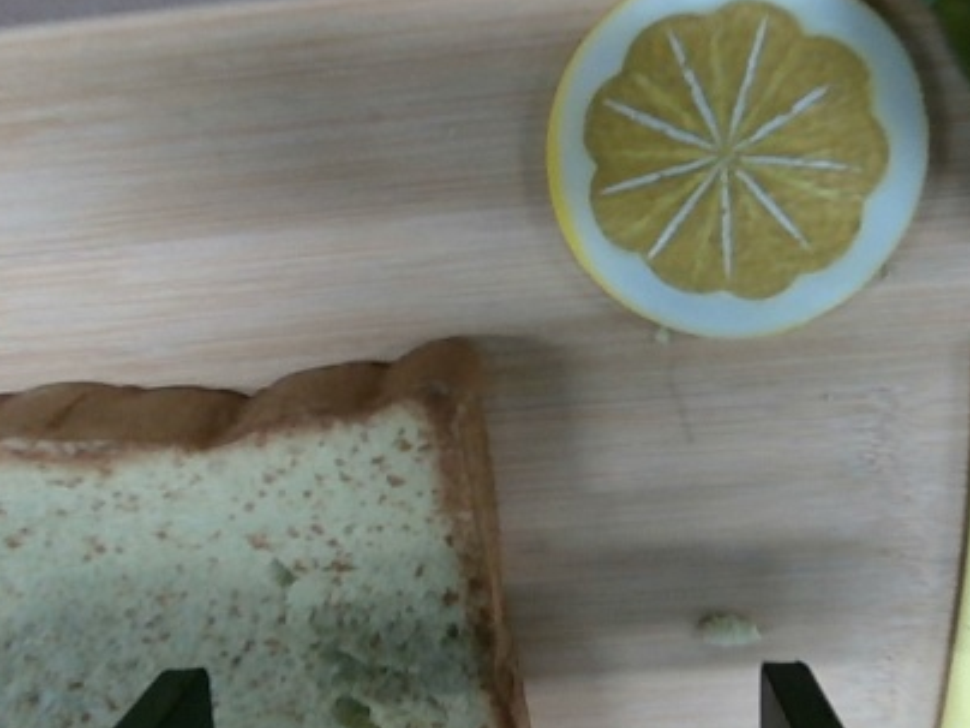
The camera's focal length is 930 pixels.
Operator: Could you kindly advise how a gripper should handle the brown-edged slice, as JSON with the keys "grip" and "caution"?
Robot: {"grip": "hold it gently by its edges with light force", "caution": "it looks soft and may squash, tear or shed crumbs"}
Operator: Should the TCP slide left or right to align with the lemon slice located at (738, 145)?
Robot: right
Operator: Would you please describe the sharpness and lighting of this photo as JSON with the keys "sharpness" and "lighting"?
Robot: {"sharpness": "somewhat soft", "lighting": "rather dim, with soft shadows"}
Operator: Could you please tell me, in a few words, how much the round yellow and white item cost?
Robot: Sorry, the photo can't show its price.
